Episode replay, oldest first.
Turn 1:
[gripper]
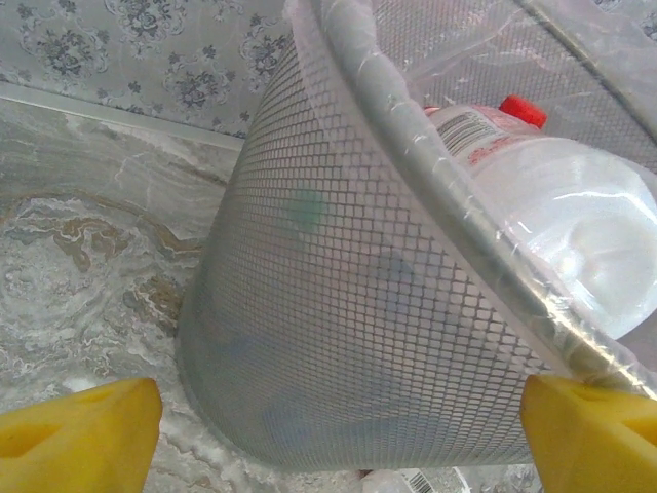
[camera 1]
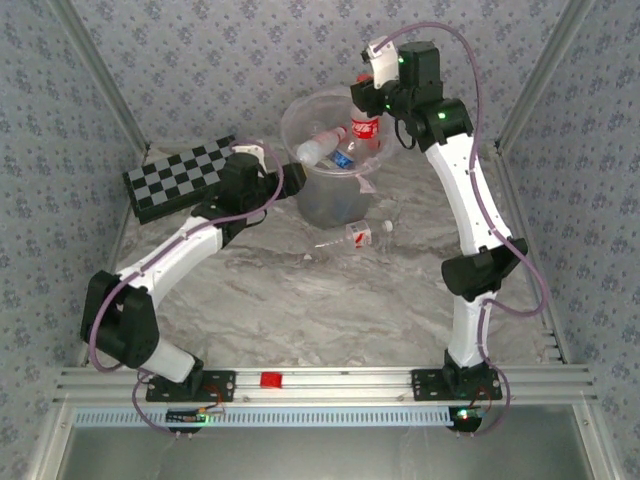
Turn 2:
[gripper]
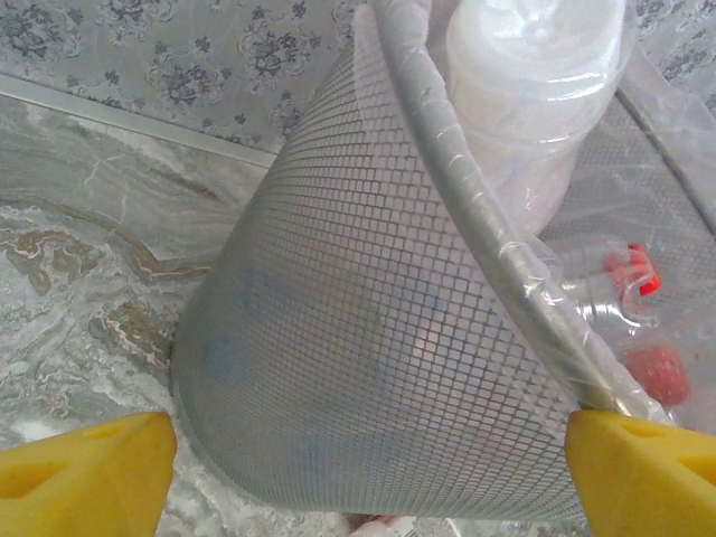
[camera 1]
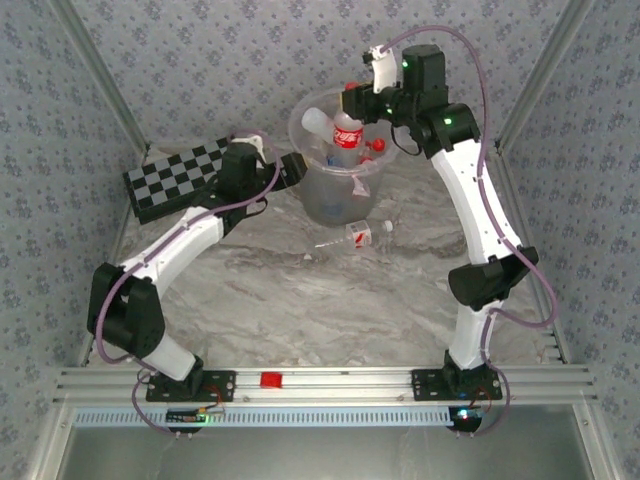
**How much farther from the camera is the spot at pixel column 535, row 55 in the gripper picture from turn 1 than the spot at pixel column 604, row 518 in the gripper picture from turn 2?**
17.7 centimeters

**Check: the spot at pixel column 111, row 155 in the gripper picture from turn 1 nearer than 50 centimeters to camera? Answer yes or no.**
Yes

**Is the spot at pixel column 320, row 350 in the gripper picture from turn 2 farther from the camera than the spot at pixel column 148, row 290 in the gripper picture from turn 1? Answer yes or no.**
No

